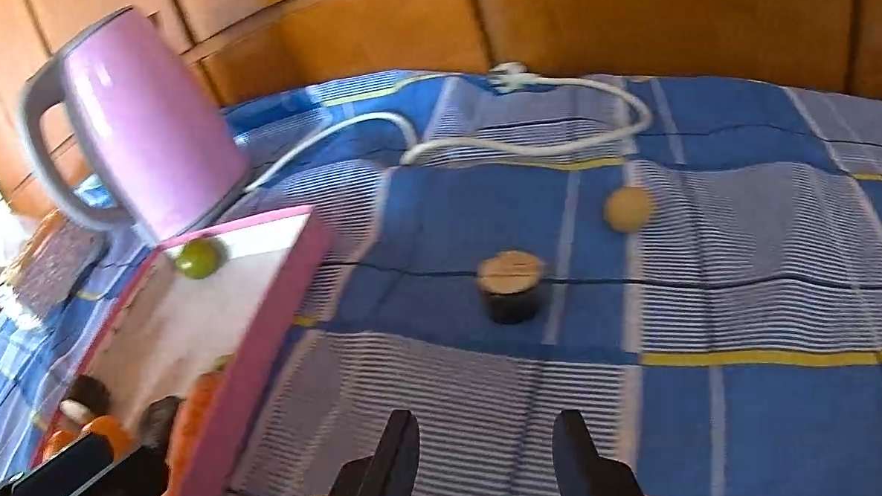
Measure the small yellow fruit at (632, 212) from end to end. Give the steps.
Real span ≈ 2.7 cm
Opposite edges: (613, 191), (644, 226)
Span in pixels = √((644 - 613)² + (226 - 191)²) = 47 px
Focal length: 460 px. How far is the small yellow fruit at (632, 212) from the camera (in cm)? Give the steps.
Depth = focal length · real span / span in pixels = 460 · 2.7 / 47 = 26.4 cm
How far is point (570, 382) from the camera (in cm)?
19.6
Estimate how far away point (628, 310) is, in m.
0.216
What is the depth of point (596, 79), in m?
0.375
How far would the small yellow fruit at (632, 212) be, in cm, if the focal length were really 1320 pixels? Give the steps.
Depth = focal length · real span / span in pixels = 1320 · 2.7 / 47 = 75.8 cm
